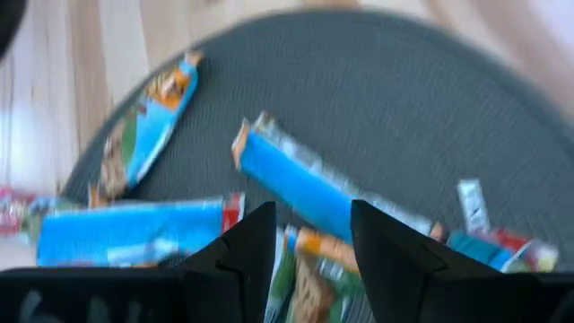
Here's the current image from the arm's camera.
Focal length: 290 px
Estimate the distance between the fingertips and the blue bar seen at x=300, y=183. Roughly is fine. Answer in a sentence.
The gap between the jaw tips and the blue bar seen at x=300, y=183 is about 7 cm.
